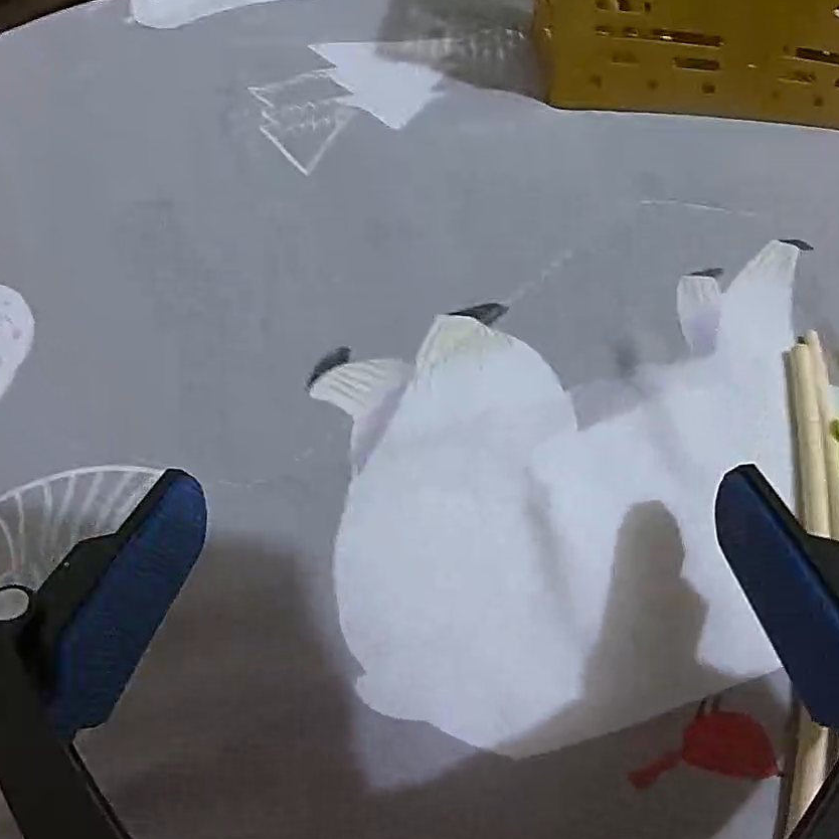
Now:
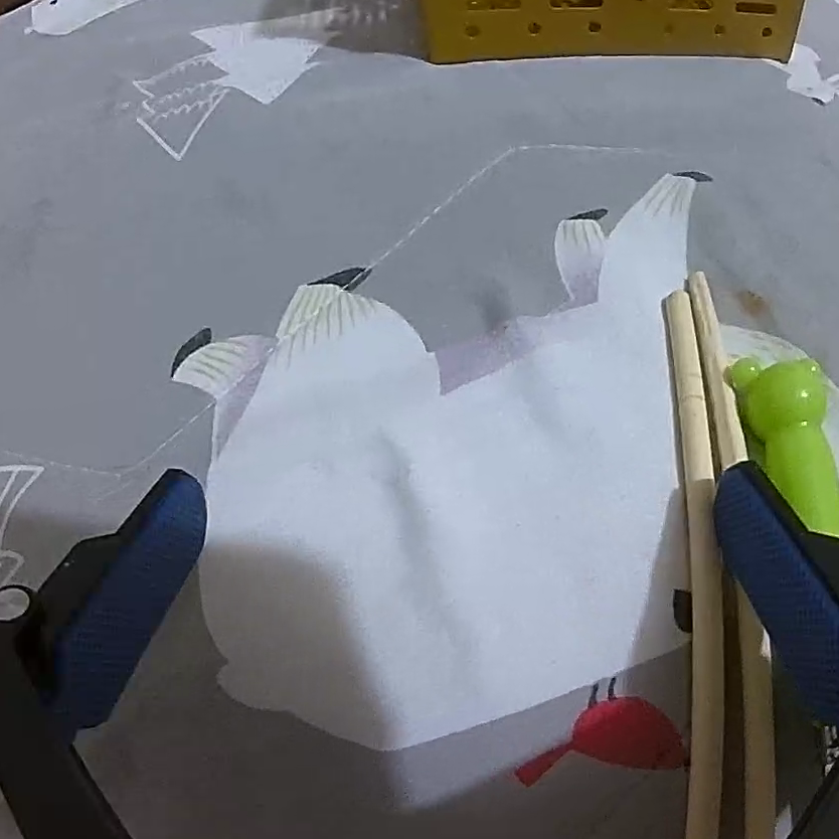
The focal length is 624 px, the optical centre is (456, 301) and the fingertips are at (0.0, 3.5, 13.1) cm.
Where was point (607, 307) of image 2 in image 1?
[724, 360]
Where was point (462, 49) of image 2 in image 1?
[583, 97]
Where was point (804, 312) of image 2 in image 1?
out of view
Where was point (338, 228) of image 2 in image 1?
[472, 262]
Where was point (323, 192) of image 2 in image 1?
[457, 225]
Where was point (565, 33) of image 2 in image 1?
[681, 92]
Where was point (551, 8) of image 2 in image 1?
[671, 67]
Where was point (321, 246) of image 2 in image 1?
[455, 278]
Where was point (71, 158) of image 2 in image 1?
[188, 158]
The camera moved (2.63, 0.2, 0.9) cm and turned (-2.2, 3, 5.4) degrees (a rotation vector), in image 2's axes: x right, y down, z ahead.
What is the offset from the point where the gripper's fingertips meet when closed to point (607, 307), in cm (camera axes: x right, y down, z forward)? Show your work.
Match in image 1: (724, 360)
Lens distortion: too large to triangulate
Depth ≈ 14.6 cm
Right of the camera = (x - centre x) · depth / focal length = (607 - 456) · 14.6 / 624 = 3.5 cm
Down from the camera = (y - centre y) · depth / focal length = (307 - 301) · 14.6 / 624 = 0.1 cm
Offset = (right, down, depth) - fingertips = (3.5, 0.1, 14.6) - (0.0, 3.5, 13.1) = (3.5, -3.4, 1.5) cm
Between the fingers? no
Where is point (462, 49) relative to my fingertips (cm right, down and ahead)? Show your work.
Match in image 1: (583, 97)
Lens distortion: too large to triangulate
Depth ≈ 21.2 cm
Right of the camera ≈ 0.2 cm
Down from the camera ≈ -9.1 cm
Offset = (right, down, depth) - fingertips = (0.2, -9.1, 21.2) - (0.0, 3.5, 13.1) = (0.2, -12.6, 8.1) cm
Between the fingers? no
